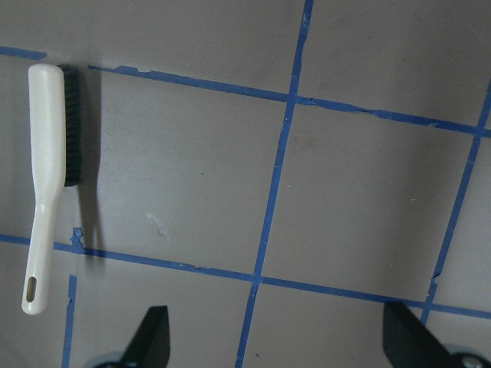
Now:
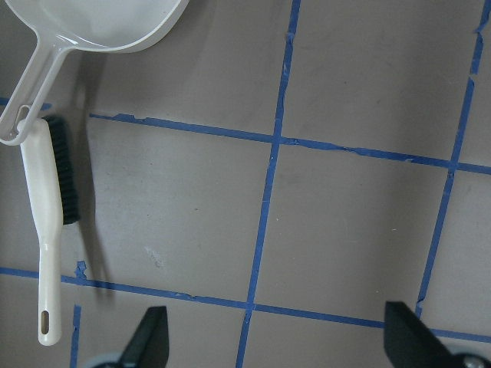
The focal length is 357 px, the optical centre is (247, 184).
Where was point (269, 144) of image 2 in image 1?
[284, 104]
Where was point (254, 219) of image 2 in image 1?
[265, 186]
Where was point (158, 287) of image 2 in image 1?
[160, 256]
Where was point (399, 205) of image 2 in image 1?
[420, 173]
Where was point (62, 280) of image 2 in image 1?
[57, 247]
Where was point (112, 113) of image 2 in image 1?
[113, 64]
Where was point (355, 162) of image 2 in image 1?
[376, 126]
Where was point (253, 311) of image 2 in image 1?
[260, 284]
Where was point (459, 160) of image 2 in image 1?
[486, 126]
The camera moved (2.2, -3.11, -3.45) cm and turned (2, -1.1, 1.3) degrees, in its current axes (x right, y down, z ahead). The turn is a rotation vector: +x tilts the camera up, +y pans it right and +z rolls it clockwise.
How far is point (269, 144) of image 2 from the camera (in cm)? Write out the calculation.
Same point in image 1: (284, 104)
Lens distortion: small
With the camera's turn undone = (284, 104) rotated by (-2, 1.1, -1.3) degrees = (289, 116)
Parallax in y = 116 - 144 = -28 px
Pixels from centre = 116 - 184 = -68 px
Depth = (focal length · move down - pixels from centre · move ahead) / parallax = (357 · (-3.11) - (-68) · (-3.45)) / (-28) = (-1110.27 - 234.6) / (-28) = -1344.87 / (-28) = 48.0 cm
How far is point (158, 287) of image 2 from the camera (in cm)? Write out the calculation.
Same point in image 1: (160, 256)
Lens distortion: small
With the camera's turn undone = (160, 256) rotated by (-2, 1.1, -1.3) degrees = (168, 271)
Parallax in y = 271 - 287 = -16 px
Pixels from centre = 271 - 184 = 87 px
Depth = (focal length · move down - pixels from centre · move ahead) / parallax = (357 · (-3.11) - 87 · (-3.45)) / (-16) = (-1110.27 - (-300.15)) / (-16) = -810.12 / (-16) = 50.6 cm
